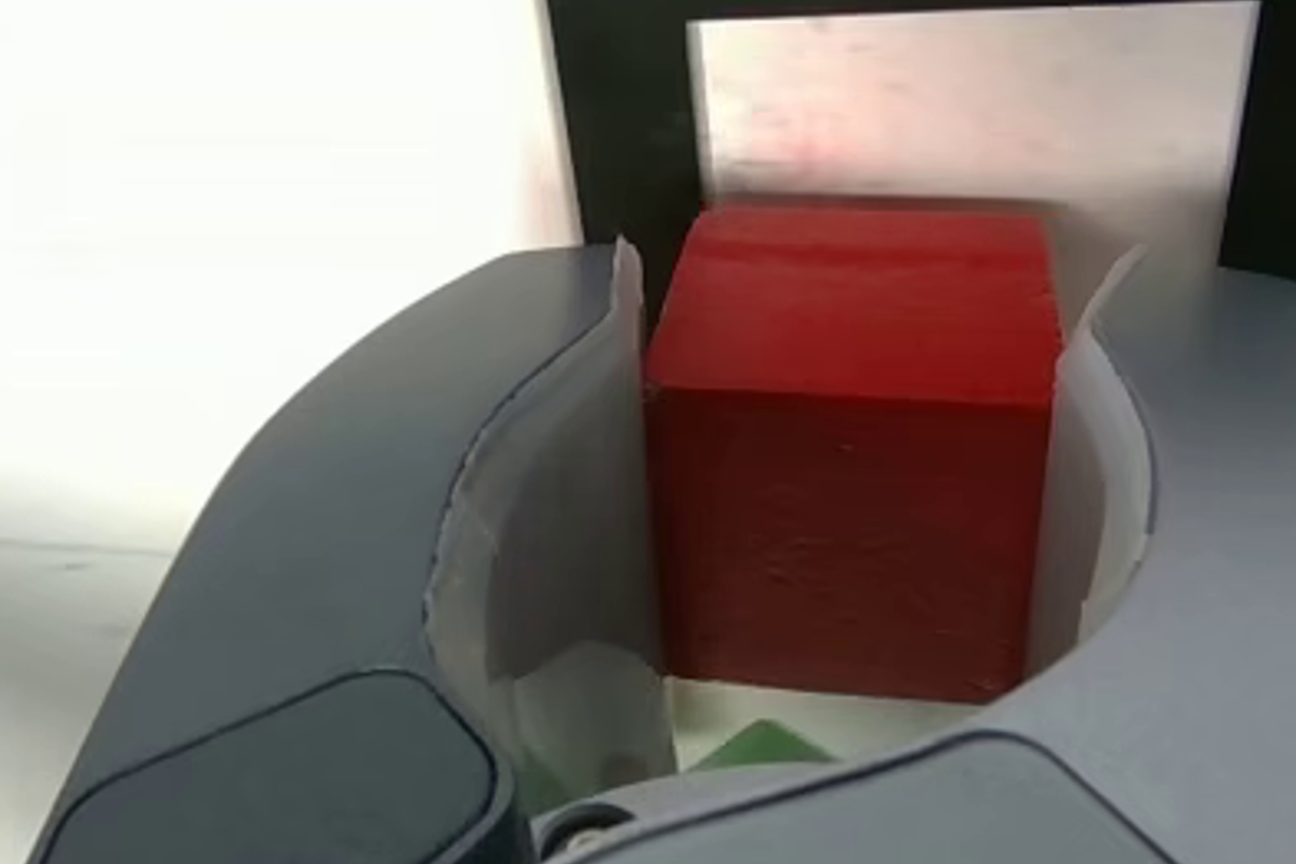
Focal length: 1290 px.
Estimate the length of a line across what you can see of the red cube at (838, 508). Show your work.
Actual size ≈ 5.7 cm
Edge pixels: (822, 692), (867, 203)
Size in pixels = √((867 - 822)² + (692 - 203)²) = 491 px
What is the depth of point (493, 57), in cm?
15.8
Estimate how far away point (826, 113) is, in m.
0.154
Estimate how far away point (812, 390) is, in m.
0.120
